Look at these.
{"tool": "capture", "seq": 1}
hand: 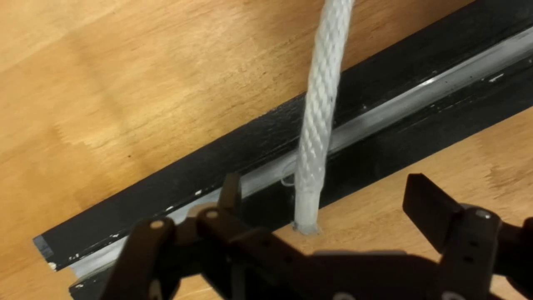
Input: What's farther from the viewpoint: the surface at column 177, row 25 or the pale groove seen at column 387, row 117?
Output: surface at column 177, row 25
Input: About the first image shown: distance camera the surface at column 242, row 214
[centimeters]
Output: 19.1
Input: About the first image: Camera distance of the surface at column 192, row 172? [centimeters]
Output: 18.9
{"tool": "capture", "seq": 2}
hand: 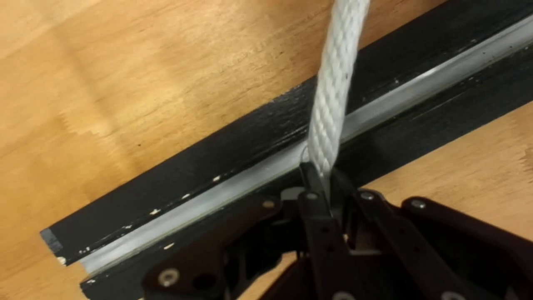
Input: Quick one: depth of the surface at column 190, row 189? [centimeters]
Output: 17.9
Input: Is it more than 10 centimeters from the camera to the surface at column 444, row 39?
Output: yes
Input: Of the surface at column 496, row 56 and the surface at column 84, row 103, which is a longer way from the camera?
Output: surface at column 84, row 103
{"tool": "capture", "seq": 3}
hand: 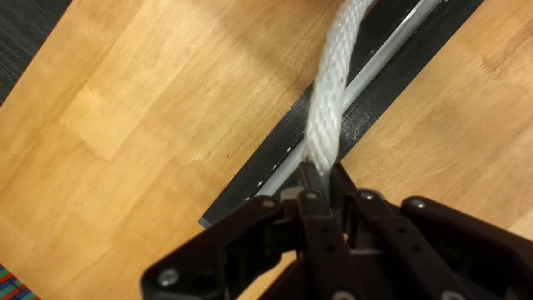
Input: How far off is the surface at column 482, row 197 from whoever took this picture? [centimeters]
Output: 32.9
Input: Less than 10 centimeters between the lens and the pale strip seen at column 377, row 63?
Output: no
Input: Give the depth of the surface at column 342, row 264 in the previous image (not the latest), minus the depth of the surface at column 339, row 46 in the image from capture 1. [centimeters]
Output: -8.2
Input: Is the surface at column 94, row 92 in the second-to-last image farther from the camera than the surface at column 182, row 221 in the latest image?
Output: no
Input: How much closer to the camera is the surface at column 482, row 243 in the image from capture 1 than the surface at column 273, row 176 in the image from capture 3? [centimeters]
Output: 20.1
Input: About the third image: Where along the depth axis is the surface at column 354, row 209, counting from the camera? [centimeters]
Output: 12.5
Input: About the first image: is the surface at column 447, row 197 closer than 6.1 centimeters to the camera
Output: no
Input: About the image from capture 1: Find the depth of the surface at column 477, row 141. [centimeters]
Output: 23.1
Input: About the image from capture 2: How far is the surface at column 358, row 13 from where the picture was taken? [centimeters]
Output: 14.4
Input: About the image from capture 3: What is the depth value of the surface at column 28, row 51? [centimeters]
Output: 114.0
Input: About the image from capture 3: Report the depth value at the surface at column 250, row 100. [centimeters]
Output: 34.1
